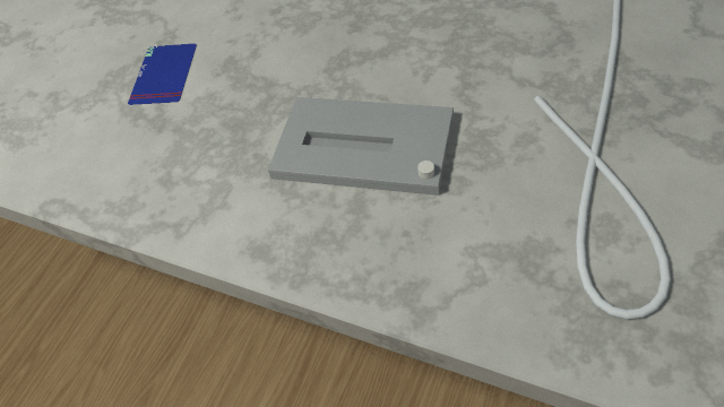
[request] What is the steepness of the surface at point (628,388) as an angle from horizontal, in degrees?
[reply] 0 degrees
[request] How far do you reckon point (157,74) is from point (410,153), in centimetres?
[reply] 29.1cm
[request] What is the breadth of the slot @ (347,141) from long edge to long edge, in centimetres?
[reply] 1.6cm
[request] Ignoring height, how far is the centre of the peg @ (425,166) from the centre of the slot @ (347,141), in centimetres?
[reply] 7.7cm
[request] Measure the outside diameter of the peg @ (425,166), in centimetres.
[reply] 1.3cm
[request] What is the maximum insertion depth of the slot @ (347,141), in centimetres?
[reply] 0.8cm
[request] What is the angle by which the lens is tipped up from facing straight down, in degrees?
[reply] 37 degrees
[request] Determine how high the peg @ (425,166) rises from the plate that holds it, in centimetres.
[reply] 0.8cm
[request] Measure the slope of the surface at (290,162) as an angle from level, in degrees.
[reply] 0 degrees
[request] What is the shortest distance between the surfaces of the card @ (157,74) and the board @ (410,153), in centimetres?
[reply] 12.2cm
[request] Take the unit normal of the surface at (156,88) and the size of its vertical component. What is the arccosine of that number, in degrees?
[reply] 0 degrees
